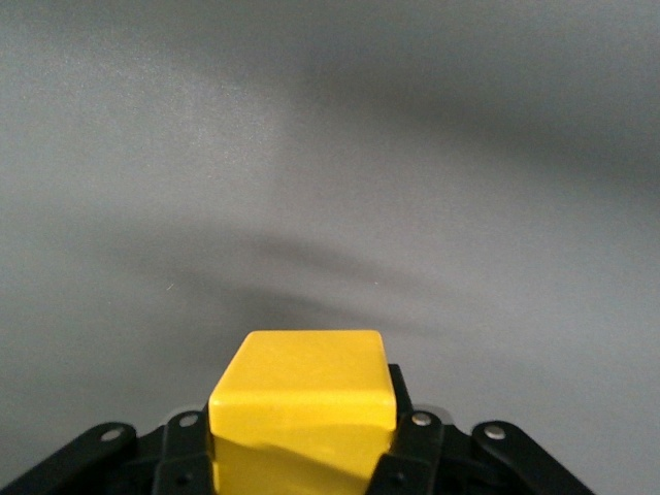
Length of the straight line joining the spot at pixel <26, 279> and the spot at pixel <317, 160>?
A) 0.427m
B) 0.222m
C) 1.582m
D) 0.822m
B
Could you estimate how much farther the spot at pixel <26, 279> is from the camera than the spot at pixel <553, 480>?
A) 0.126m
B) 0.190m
B
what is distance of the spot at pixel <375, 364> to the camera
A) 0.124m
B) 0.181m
A
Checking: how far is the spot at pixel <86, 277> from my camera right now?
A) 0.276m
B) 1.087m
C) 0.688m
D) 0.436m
A
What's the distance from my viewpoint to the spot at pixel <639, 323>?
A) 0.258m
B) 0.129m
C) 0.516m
A
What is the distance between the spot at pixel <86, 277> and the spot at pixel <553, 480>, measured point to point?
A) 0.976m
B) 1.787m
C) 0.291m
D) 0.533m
C
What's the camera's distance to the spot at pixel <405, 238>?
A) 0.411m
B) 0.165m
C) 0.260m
C
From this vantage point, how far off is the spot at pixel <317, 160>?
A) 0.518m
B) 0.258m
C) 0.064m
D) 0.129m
B
